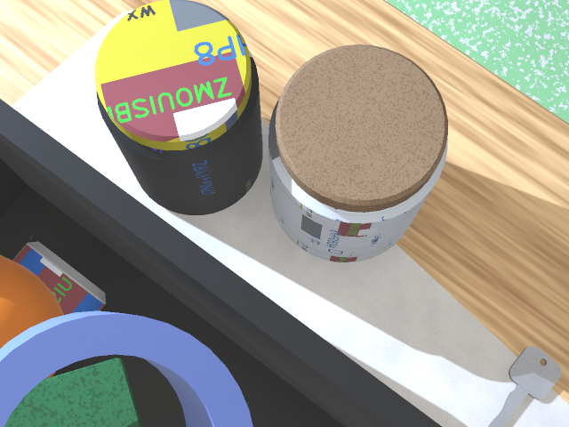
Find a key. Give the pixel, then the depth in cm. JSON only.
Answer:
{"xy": [528, 381], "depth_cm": 44.1}

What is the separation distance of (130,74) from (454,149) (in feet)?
0.696

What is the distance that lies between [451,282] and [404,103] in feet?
0.447

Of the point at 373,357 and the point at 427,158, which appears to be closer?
the point at 427,158

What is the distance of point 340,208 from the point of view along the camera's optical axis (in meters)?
0.364

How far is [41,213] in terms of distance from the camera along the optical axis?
466 mm

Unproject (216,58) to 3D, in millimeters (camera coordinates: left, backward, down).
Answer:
(31, -365, -71)

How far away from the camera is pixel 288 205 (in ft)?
1.313

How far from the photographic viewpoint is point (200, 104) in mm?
359

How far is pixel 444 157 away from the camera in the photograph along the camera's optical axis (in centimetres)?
38.0

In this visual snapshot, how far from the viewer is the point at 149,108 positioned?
358 millimetres

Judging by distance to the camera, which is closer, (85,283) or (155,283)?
(85,283)

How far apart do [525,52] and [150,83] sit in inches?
36.90

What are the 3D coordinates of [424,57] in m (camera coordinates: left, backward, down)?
(-0.088, -0.498, -0.098)

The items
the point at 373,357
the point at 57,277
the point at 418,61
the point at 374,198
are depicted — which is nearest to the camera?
the point at 374,198

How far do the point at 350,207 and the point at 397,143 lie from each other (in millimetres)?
36

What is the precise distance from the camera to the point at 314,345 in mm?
280

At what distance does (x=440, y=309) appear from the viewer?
0.455 m
